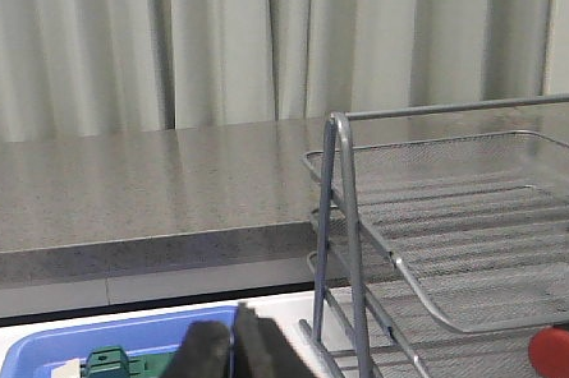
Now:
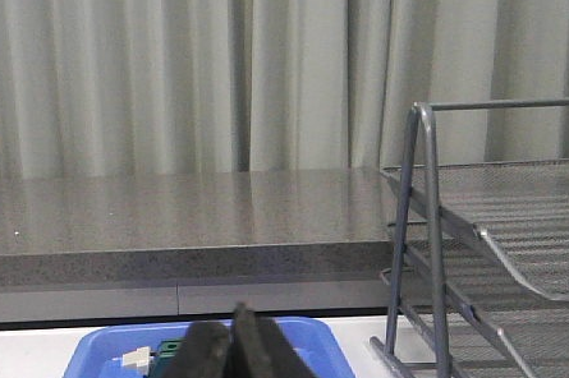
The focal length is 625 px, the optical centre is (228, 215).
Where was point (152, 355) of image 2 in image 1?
[83, 367]
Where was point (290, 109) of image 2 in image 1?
[215, 62]
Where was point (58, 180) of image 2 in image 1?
out of view
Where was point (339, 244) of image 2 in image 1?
[266, 227]
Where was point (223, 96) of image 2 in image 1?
[143, 52]
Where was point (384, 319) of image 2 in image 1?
[311, 299]
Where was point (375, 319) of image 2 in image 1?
[303, 297]
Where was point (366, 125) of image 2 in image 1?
[292, 77]
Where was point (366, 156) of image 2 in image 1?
[293, 108]
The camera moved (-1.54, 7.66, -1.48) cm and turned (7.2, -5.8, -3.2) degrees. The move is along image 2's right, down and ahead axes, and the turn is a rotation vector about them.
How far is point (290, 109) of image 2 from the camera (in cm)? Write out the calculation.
In image 1: (215, 62)
Lens distortion: small
Without the rotation = (215, 62) rotated by (-7.2, 5.8, 3.2) degrees = (284, 144)
Disparity in y = 144 - 109 = 35 px
Pixels from centre = 144 - 215 = -71 px
Depth = (focal length * move down - pixels from centre * move ahead) / disparity = (625 * 7.66 - (-71) * (-1.48)) / 35 = (4787.5 - 105.08) / 35 = 4682.42 / 35 = 133.8 cm
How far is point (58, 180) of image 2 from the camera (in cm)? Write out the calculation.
In image 1: out of view, so can't triangulate
Estimated depth ~ 129.1 cm
